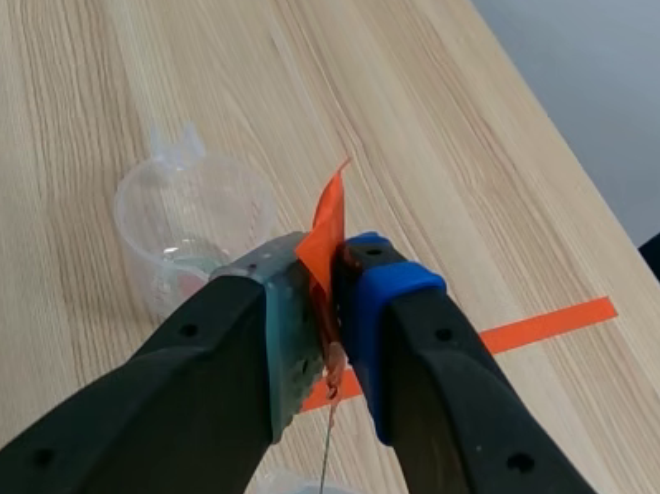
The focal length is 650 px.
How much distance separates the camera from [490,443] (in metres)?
0.067

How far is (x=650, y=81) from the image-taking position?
944 mm

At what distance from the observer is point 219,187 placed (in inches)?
20.63

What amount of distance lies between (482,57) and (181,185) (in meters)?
0.359

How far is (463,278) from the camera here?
0.523 metres

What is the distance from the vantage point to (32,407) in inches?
16.08

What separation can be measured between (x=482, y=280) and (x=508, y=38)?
0.582 metres

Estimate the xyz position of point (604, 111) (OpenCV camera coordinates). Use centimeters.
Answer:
(44.7, -22.2, 101.4)

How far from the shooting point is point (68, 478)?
63mm

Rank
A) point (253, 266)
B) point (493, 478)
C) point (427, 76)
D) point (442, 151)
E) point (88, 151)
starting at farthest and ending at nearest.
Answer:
point (427, 76)
point (442, 151)
point (88, 151)
point (253, 266)
point (493, 478)

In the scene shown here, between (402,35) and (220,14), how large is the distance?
0.607ft

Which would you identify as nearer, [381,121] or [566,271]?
[566,271]

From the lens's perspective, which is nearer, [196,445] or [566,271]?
[196,445]

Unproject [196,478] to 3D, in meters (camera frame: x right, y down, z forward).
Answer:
(-0.017, 0.030, 0.085)

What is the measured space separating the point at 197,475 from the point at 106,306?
1.283ft

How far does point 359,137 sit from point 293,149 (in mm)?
64

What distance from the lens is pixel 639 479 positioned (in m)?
0.455

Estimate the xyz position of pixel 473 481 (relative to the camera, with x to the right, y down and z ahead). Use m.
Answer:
(0.014, 0.023, 0.062)

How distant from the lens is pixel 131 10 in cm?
61.4

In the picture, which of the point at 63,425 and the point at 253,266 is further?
the point at 253,266

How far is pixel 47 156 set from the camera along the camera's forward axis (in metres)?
0.510

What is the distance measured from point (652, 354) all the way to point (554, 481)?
0.525 meters

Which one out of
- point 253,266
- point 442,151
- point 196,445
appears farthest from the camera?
point 442,151
